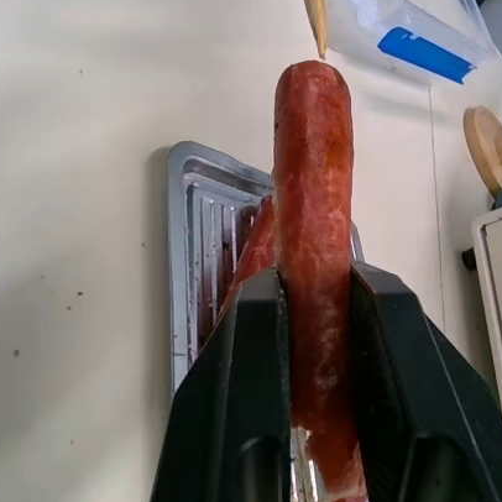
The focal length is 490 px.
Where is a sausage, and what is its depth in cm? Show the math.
Position in the image: (313, 124)
Edges: (309, 62), (324, 483)
Apparent span = sqrt((324 - 309)^2 + (483 - 62)^2) = 421 px
Real span ≈ 7.9 cm
Distance from the camera = focal length * real span / apparent span = 490 * 7.9 / 421 = 9.2 cm
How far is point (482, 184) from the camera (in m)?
0.506
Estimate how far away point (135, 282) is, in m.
0.177
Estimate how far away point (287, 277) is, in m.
0.087
